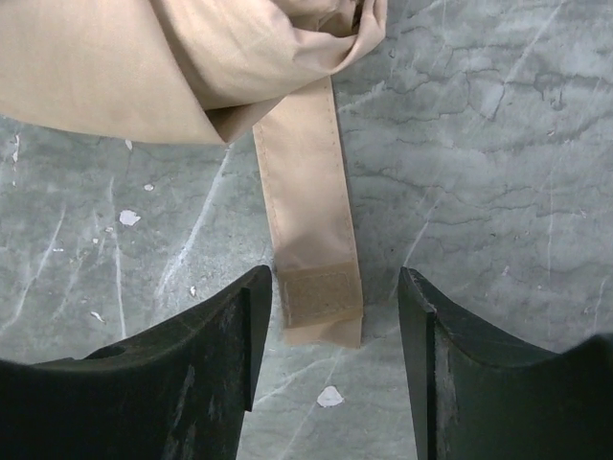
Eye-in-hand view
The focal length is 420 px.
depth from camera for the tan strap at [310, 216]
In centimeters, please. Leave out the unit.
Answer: 15.1
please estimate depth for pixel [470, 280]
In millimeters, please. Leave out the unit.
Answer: 144
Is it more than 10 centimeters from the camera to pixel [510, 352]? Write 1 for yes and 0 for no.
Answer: 0
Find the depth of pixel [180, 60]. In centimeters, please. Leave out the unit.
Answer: 9.0
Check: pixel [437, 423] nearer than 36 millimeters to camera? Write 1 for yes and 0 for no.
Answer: 0
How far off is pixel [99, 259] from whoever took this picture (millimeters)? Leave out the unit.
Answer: 177
